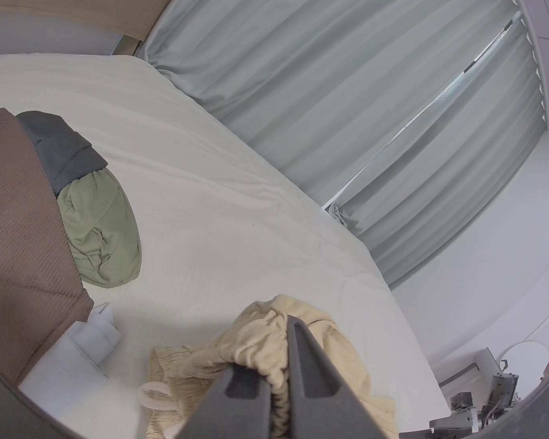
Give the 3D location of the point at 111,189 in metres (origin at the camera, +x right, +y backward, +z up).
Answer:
(-0.206, -0.217, 0.037)

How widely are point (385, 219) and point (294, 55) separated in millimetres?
1312

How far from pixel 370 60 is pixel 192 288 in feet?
4.17

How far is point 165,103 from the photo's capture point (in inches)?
24.06

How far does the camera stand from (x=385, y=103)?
99.2 centimetres

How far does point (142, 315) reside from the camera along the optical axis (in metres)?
0.18

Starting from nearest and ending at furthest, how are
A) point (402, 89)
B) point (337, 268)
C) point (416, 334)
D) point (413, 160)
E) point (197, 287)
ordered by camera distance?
point (197, 287) → point (337, 268) → point (402, 89) → point (413, 160) → point (416, 334)

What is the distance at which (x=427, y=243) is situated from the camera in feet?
5.38

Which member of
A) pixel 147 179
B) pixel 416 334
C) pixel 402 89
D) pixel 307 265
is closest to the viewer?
pixel 147 179

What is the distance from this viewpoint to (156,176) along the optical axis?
34.5cm

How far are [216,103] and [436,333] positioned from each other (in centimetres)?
250.8

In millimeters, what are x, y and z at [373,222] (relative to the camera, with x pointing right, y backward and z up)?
(766, -1491, -26)

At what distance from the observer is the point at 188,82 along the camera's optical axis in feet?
2.81

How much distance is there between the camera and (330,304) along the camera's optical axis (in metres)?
0.51

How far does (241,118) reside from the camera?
1.01 m

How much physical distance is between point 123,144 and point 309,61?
96.4 cm

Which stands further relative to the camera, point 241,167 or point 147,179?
point 241,167

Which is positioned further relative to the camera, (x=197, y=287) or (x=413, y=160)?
(x=413, y=160)

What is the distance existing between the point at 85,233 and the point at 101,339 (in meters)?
0.10

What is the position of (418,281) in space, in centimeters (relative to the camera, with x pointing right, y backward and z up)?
(144.7, -176.5, -63.4)

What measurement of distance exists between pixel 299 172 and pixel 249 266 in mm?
949

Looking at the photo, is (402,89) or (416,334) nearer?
(402,89)

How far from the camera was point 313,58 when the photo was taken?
33.58 inches
